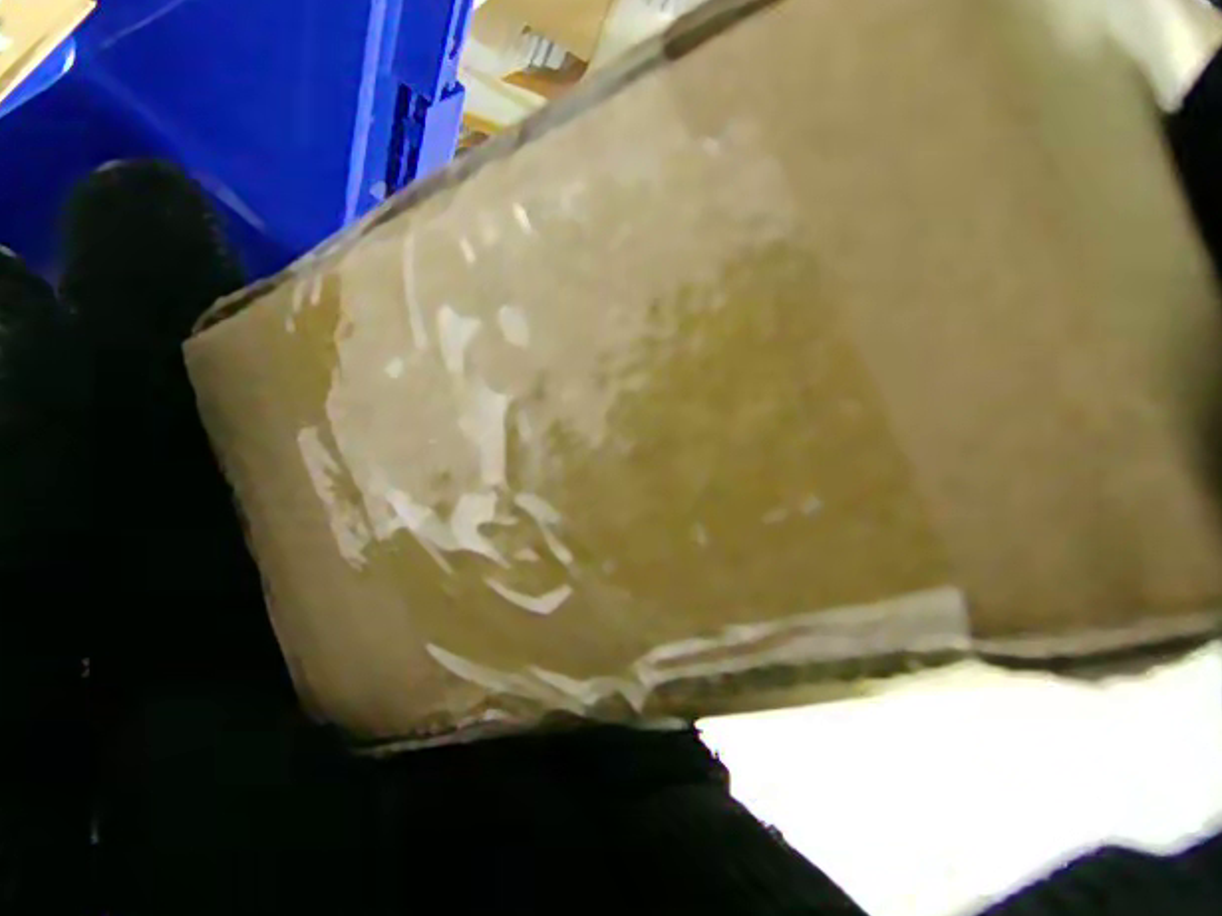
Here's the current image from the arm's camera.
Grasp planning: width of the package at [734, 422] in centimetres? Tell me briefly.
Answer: Best guess: 4.7 cm.
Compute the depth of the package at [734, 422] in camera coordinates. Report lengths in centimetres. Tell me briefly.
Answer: About 7.2 cm from the camera.
